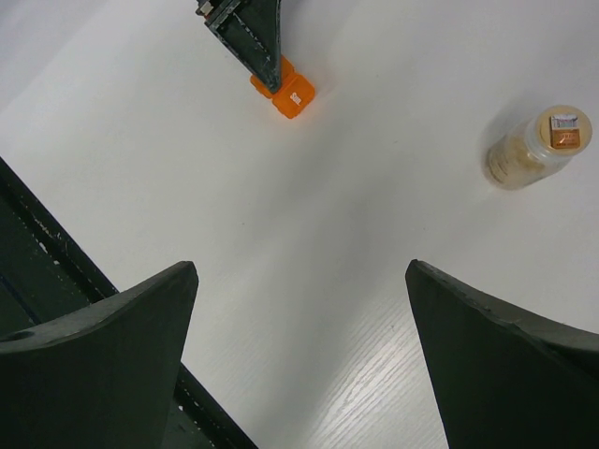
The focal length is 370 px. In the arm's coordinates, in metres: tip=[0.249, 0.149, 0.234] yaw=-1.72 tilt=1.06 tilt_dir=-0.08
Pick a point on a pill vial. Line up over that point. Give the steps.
Pill vial: at (535, 149)
Spot straight below the gripper: (330, 281)
Offset right in the image: about 0.161 m
Offset up in the image: about 0.095 m
Image right, in the arm's axes = (cos(yaw), sin(yaw)) = (cos(-1.72), sin(-1.72)) = (-0.149, -0.989)
Image up, in the arm's axes = (-sin(yaw), cos(yaw)) = (0.989, -0.149)
Move = offset right * image right + offset up * image up = 0.161 * (-0.149, -0.989) + 0.095 * (0.989, -0.149) = (0.070, -0.173) m
Goal = tip + move = (0.249, 0.149) + (0.070, -0.173) = (0.319, -0.024) m
Length of the move = sqrt(0.070^2 + (-0.173)^2) = 0.187 m
Lined up to begin with (within 0.02 m)? 0.187 >= 0.02, so no
